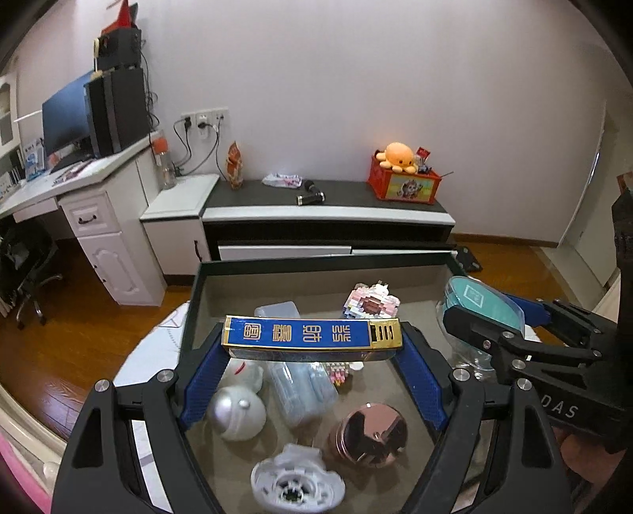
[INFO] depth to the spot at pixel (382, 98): 38.4 in.
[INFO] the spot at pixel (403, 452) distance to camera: 5.7 in.
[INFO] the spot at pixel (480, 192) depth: 54.0 in.
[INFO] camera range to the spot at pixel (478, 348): 4.0 in.
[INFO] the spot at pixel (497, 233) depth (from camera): 64.6 in.
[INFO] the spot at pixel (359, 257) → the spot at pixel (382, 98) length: 44.4 in.
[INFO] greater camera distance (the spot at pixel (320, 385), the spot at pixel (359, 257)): The spot at pixel (359, 257).
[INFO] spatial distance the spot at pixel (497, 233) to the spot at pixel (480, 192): 21.7 in.
